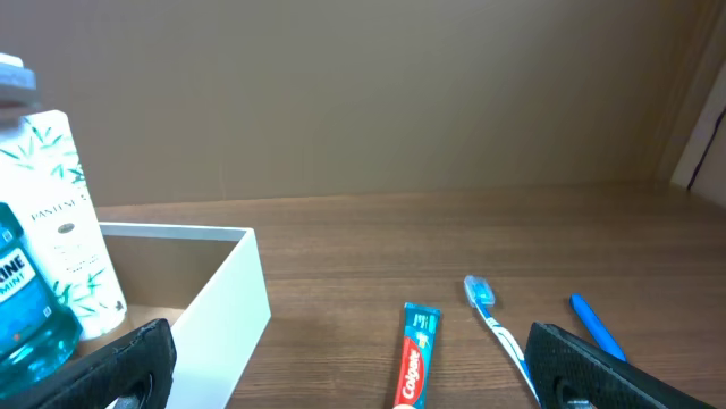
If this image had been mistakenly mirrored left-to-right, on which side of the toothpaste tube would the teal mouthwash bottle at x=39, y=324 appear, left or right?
right
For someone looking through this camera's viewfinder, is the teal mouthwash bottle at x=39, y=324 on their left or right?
left
